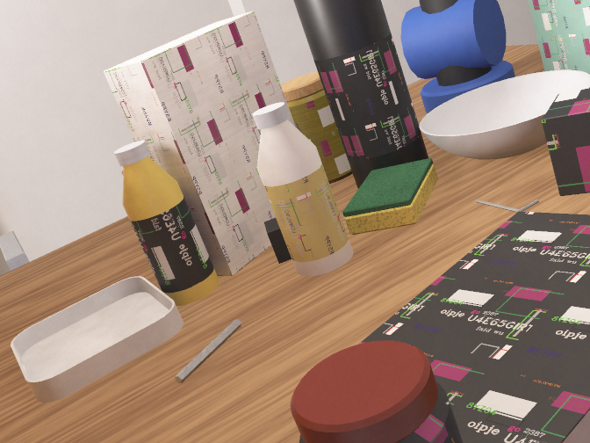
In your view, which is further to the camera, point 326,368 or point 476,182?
point 476,182

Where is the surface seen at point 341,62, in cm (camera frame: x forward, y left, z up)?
(80.0, -4.9, 16.5)

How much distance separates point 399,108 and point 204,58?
214 millimetres

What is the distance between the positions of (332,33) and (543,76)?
0.265m

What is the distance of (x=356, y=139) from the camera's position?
834mm

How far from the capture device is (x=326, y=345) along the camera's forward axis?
1.890 ft

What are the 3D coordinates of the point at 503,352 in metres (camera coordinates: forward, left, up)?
(0.434, -0.118, -0.074)

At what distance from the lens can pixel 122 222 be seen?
3.628ft

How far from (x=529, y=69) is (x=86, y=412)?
2.616ft

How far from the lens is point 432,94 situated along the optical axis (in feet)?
3.383

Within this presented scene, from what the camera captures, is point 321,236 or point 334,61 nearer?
point 321,236

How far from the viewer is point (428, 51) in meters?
1.014

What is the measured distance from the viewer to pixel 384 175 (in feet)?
2.658

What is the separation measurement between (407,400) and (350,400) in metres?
0.023

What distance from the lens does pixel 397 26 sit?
228.5cm

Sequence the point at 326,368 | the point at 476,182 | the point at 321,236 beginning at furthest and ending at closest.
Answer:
1. the point at 476,182
2. the point at 321,236
3. the point at 326,368

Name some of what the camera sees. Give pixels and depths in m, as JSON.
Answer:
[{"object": "box", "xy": [208, 128], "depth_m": 0.753}, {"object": "bowl", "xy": [500, 112], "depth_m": 0.901}, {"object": "tray", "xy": [93, 335], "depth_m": 0.747}]

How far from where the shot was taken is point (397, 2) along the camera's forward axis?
227.1 cm
